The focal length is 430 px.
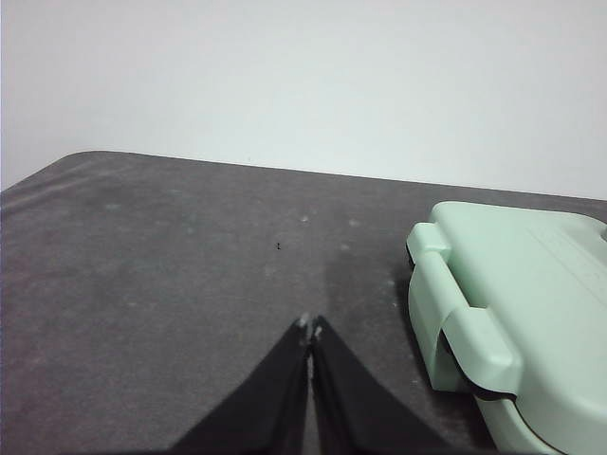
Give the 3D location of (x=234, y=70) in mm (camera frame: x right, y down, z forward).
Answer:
(-116, -240, 658)

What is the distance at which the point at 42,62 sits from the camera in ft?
2.14

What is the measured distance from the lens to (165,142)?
0.70 metres

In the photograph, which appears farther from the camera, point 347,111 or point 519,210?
point 347,111

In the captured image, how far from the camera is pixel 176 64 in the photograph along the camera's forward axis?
2.145ft

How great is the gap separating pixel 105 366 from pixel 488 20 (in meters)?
0.66

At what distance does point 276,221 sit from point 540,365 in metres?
0.36

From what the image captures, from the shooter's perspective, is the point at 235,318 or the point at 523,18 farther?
the point at 523,18

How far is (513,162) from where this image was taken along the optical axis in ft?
2.38

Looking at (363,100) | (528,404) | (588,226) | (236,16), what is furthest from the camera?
(363,100)

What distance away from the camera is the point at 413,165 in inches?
28.58

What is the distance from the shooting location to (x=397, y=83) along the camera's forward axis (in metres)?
0.67

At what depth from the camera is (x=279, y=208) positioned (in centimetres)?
57.4

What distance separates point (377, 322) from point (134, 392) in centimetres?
19.5

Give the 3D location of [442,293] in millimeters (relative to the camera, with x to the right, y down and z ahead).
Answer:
(89, 44, 293)

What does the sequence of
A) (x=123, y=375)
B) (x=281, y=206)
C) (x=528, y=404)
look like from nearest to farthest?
(x=528, y=404)
(x=123, y=375)
(x=281, y=206)

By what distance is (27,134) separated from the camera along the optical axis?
0.70 meters

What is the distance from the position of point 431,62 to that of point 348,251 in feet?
1.17

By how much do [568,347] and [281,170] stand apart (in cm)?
54.8

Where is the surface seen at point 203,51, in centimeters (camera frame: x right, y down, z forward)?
(-16.0, -26.4, 64.6)

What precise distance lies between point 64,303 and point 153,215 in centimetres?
18.1

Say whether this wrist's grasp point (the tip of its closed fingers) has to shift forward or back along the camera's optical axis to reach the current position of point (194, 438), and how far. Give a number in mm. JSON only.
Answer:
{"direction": "back", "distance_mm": 63}

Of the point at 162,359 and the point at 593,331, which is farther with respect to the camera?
the point at 162,359

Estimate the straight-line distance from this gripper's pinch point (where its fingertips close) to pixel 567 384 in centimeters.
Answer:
14.5

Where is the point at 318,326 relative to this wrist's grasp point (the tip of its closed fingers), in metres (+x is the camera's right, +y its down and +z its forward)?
(0.002, -0.001, -0.020)

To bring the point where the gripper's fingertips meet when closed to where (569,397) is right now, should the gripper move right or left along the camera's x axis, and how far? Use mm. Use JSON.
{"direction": "right", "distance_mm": 117}

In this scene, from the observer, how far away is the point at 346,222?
55.4cm
